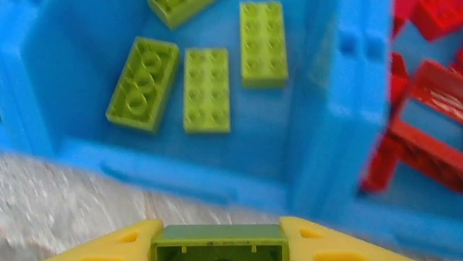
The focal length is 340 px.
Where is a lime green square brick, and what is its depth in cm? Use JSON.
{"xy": [261, 18], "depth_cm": 25.1}
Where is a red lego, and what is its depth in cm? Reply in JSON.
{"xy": [436, 88], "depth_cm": 22.7}
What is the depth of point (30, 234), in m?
0.223
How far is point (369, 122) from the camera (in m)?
0.126
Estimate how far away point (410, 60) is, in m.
0.252
